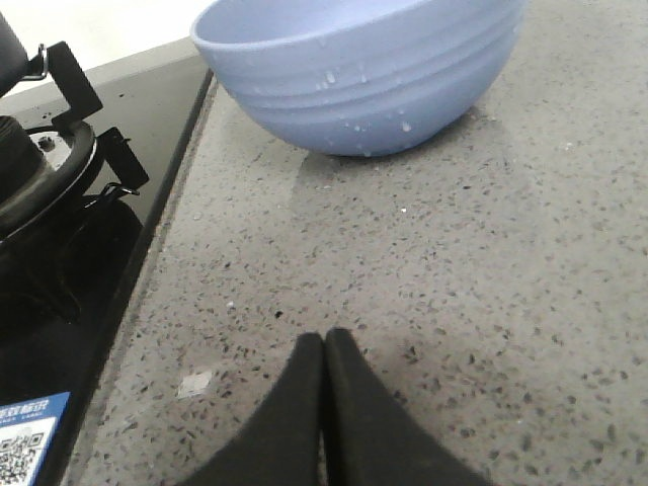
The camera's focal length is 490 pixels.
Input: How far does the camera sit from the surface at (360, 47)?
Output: Approximately 15.3cm.
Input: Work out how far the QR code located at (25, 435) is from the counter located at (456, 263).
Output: About 14.8cm.
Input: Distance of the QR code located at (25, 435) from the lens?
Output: Around 15.6cm.
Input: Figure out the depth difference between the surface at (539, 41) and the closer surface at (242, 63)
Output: The surface at (539, 41) is 10.1cm farther back.
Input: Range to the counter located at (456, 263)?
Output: About 16.8cm.
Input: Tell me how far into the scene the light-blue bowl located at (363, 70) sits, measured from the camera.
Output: Around 15.9cm.
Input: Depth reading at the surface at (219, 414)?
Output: Maybe 15.0cm.
